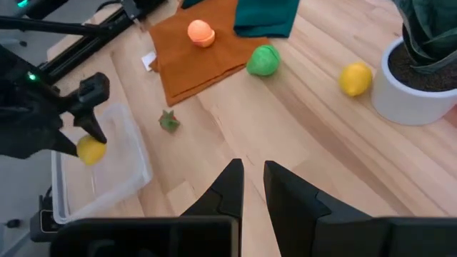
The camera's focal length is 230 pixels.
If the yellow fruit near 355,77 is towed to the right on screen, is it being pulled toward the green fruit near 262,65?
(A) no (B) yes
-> A
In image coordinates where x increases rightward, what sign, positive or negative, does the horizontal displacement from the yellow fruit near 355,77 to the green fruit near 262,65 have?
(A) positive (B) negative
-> B
